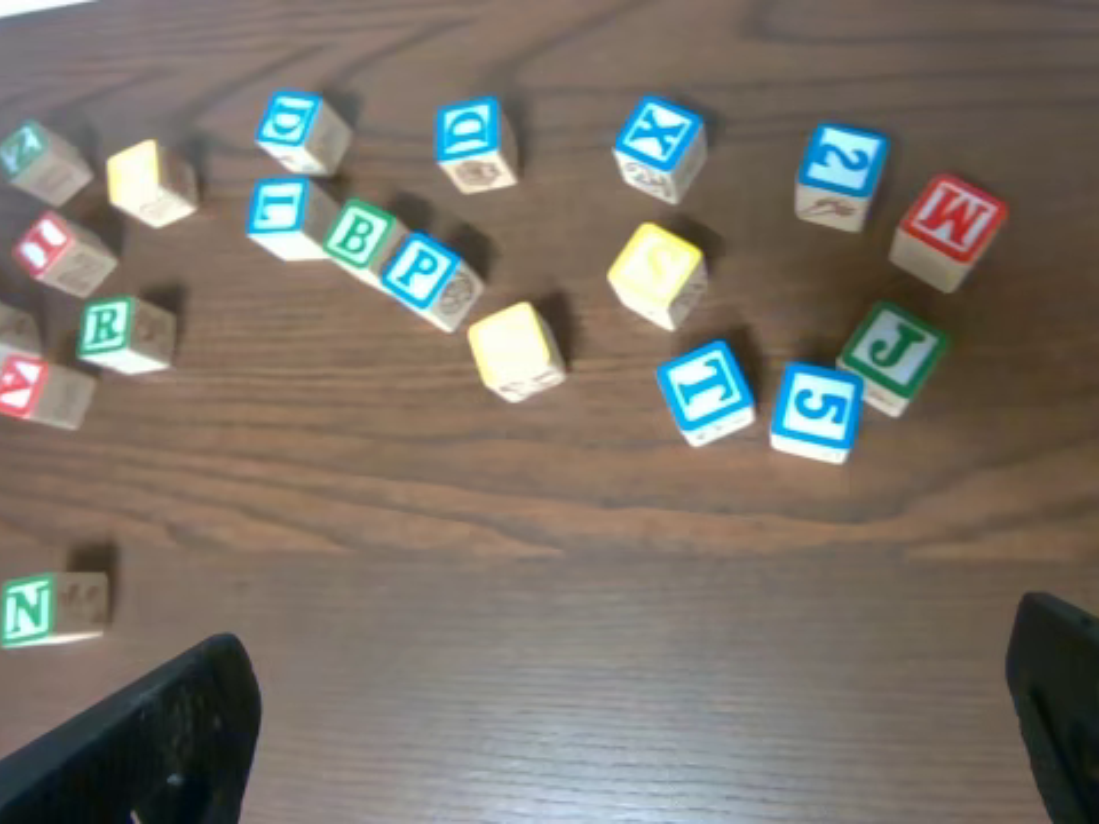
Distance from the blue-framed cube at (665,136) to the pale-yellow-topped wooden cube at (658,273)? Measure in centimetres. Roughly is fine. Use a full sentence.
A straight line from the pale-yellow-topped wooden cube at (658,273) to the blue-framed cube at (665,136) would be 6 cm long.

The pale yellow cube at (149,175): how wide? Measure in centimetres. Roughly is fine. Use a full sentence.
The real-world width of the pale yellow cube at (149,175) is close to 4 cm.

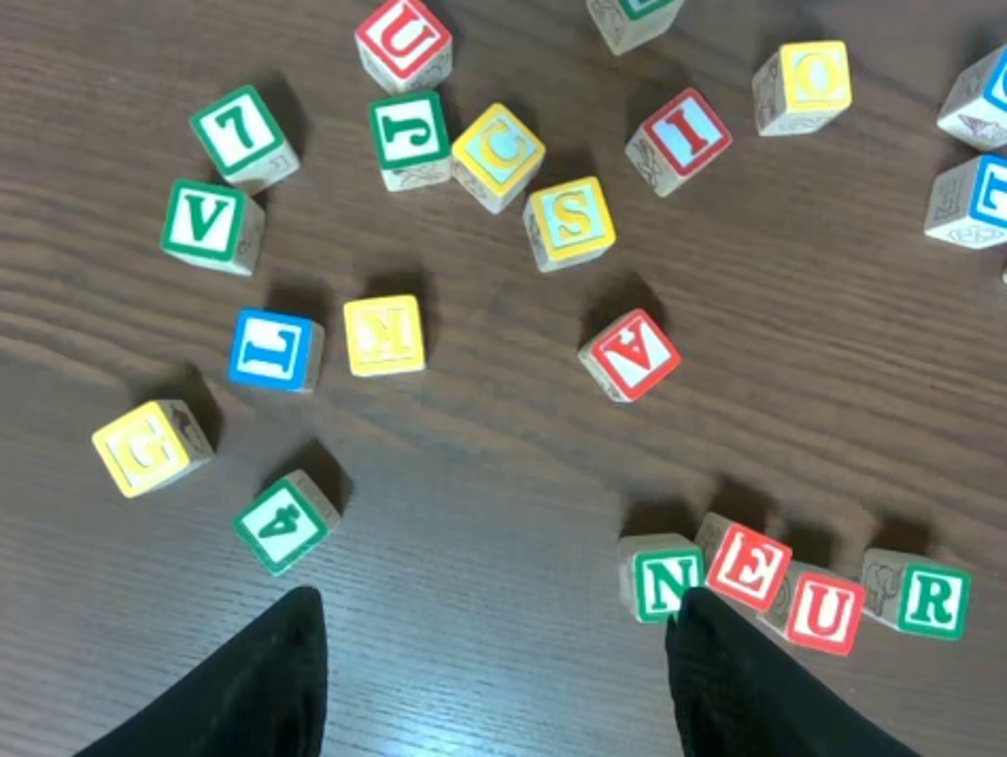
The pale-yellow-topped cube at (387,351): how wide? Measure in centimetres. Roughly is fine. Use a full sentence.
The real-world width of the pale-yellow-topped cube at (387,351) is close to 3 cm.

